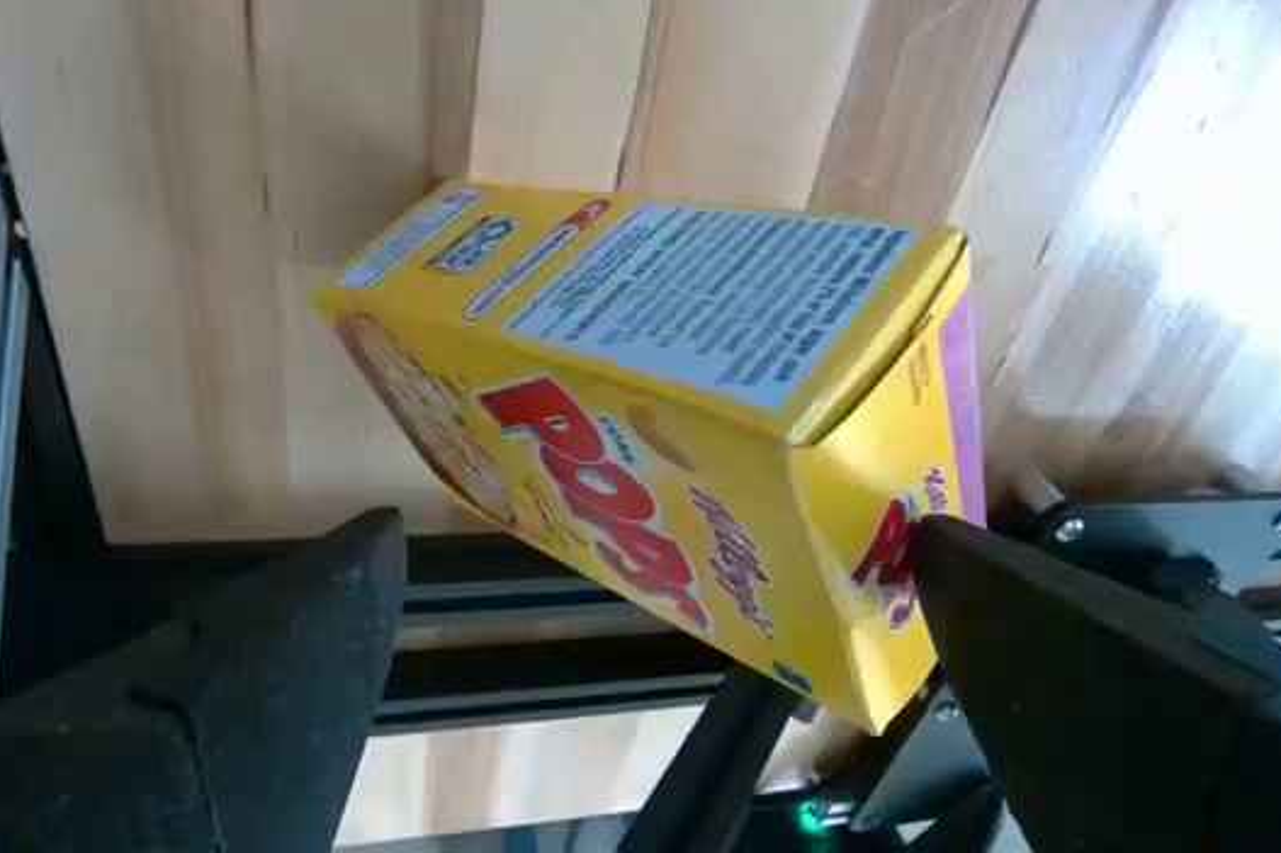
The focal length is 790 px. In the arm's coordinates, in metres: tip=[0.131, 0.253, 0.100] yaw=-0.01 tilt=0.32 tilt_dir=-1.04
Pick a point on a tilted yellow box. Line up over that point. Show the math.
Tilted yellow box: at (674, 441)
Spot straight below the gripper: (658, 522)
Offset right in the image: about 0.000 m
Offset up in the image: about 0.018 m
Image right, in the arm's axes = (cos(yaw), sin(yaw)) = (cos(-0.01), sin(-0.01)) = (1.000, -0.010)
Image up, in the arm's axes = (-sin(yaw), cos(yaw)) = (0.010, 1.000)
Move = offset right * image right + offset up * image up = 0.000 * (1.000, -0.010) + 0.018 * (0.010, 1.000) = (0.000, 0.018) m
Target = tip + move = (0.131, 0.253) + (0.000, 0.018) = (0.131, 0.271) m
Distance to move = sqrt(0.000^2 + 0.018^2) = 0.018 m
Lined up already (within 0.02 m)? 0.018 < 0.02, so yes
